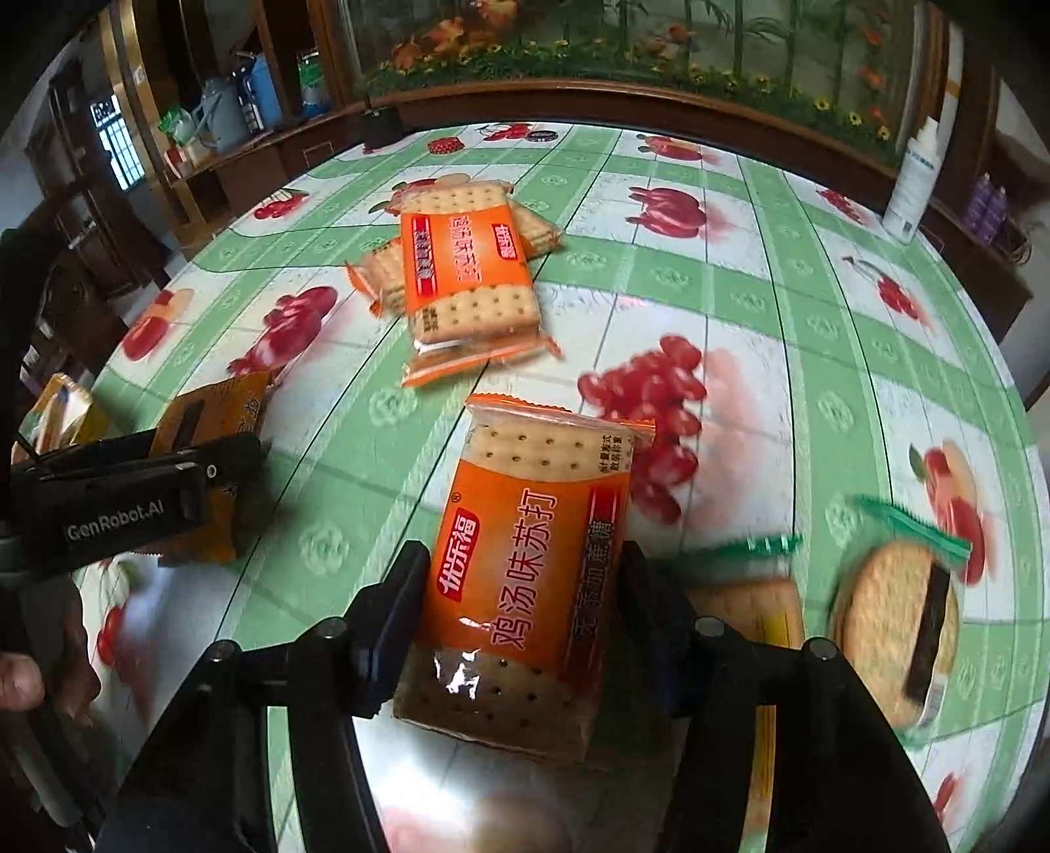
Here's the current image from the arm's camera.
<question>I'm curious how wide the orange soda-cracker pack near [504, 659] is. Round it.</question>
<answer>5 cm</answer>
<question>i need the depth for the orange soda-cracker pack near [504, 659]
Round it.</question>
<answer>9 cm</answer>
